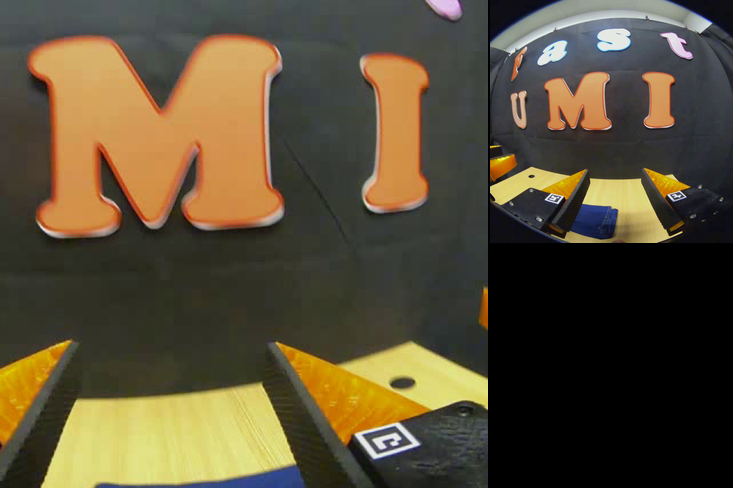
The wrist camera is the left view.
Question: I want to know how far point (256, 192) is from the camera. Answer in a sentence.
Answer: From where the picture was taken, point (256, 192) is about 22.3in away.

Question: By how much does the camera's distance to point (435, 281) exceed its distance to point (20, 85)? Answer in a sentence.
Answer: From the camera, point (435, 281) is more distant than point (20, 85) by 13.0in.

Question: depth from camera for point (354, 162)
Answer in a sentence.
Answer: Measured from the camera, point (354, 162) is 24.6in away.

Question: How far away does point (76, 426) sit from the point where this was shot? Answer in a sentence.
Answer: The z-distance from the camera to point (76, 426) is 23.5in.

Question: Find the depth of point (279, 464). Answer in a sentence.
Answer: The image puts point (279, 464) at a depth of 21.0in.

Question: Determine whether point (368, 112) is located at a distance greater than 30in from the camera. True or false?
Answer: False.

